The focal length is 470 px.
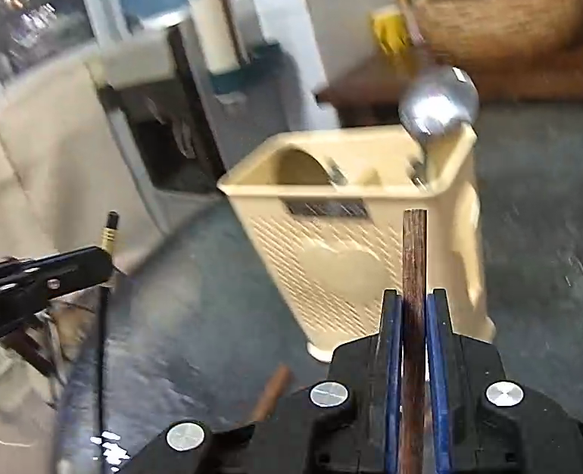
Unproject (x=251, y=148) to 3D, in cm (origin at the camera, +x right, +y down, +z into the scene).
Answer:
(-10.2, -21.3, 113.9)

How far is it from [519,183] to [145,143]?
3.297 feet

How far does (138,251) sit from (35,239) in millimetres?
318

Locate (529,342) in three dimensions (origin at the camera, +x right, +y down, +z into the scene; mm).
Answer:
(163, 79, 294)

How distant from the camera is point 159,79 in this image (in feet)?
3.234

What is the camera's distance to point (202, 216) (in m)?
0.657

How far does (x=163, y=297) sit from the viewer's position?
1.700 ft

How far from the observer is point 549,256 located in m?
0.353

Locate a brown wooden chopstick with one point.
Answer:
[412,270]

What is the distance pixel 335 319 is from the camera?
0.314 m

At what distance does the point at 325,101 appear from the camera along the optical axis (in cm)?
102.2

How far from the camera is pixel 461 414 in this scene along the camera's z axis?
0.072 meters

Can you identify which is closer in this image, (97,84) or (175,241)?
(175,241)

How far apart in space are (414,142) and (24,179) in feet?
3.504

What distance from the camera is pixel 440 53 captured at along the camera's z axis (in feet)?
2.843

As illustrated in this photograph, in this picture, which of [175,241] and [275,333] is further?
[175,241]

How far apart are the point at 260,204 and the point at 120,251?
1094 millimetres

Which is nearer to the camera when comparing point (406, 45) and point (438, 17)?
point (438, 17)
